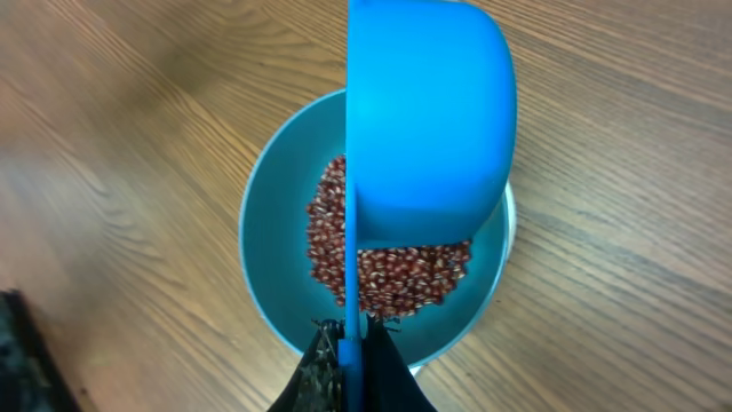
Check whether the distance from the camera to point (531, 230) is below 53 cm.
yes
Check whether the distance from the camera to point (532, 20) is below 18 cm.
no
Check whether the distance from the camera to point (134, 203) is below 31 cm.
no
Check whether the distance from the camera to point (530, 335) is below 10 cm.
no
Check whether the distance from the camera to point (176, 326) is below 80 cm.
yes
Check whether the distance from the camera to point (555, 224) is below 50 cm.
yes
